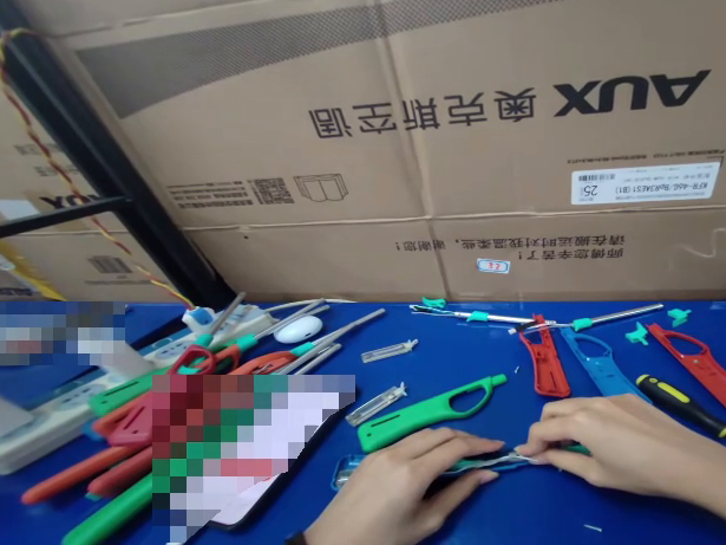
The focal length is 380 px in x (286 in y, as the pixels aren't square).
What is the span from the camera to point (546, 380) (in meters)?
0.33

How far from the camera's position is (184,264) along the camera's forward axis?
2.133 feet

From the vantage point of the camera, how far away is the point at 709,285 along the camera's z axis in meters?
0.38

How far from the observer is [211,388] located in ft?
1.56

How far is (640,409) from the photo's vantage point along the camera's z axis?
208 mm

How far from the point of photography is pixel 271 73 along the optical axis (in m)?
0.43

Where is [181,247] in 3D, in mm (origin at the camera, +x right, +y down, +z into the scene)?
(-232, -45, 639)

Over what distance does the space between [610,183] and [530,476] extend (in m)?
0.37

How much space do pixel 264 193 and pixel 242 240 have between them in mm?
112

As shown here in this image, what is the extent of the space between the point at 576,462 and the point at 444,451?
91 millimetres

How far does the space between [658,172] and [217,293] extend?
0.66 metres

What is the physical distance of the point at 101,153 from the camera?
22.67 inches

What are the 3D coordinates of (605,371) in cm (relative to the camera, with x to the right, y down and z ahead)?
(24.3, 13.4, 32.6)

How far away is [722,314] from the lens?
1.137 ft

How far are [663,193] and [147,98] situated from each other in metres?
0.58

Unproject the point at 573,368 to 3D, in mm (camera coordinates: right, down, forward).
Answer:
(215, 132, 342)

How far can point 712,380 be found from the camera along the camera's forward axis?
0.895 ft

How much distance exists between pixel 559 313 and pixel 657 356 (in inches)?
18.78
